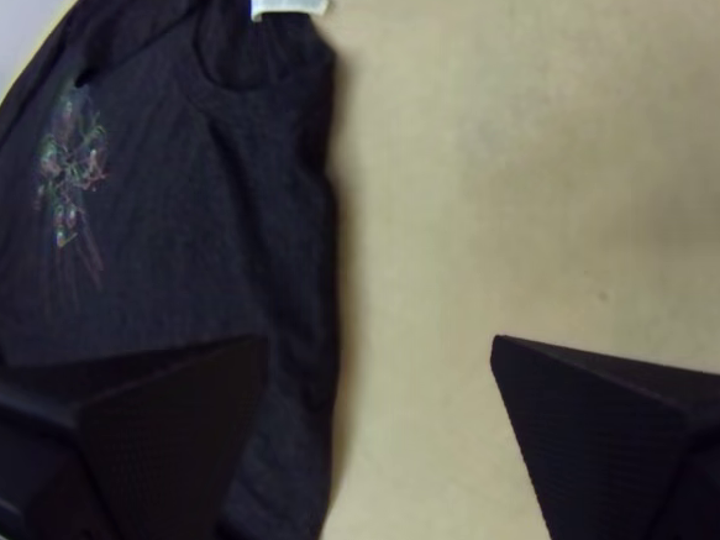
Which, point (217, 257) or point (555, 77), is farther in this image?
point (217, 257)

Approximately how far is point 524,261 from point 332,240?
0.266 feet

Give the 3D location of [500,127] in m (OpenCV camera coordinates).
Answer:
(0.056, -0.057, 0.157)

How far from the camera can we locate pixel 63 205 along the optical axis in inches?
11.93

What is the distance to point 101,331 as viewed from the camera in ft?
0.91

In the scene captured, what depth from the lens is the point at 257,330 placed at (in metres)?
0.21

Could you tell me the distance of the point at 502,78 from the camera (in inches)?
6.11

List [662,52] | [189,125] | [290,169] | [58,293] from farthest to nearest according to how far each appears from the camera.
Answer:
[58,293] → [189,125] → [290,169] → [662,52]

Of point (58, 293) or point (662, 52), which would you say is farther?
point (58, 293)

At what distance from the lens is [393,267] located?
0.18m

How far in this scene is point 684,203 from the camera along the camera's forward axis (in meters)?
0.13

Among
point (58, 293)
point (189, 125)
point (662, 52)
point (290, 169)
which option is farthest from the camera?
point (58, 293)

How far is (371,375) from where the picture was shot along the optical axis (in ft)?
0.61

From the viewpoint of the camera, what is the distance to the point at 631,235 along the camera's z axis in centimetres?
13.7

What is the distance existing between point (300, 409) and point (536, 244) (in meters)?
0.13

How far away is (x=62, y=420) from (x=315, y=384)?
0.15 meters

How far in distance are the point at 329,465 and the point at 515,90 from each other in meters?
0.19

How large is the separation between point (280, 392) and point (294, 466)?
0.140 feet

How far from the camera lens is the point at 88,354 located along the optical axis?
0.29 m

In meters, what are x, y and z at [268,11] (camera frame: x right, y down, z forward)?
(-0.052, -0.140, 0.197)

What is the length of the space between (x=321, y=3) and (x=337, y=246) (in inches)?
5.06

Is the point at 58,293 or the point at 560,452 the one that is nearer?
the point at 560,452

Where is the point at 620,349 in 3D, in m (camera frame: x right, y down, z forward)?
(0.100, 0.033, 0.140)
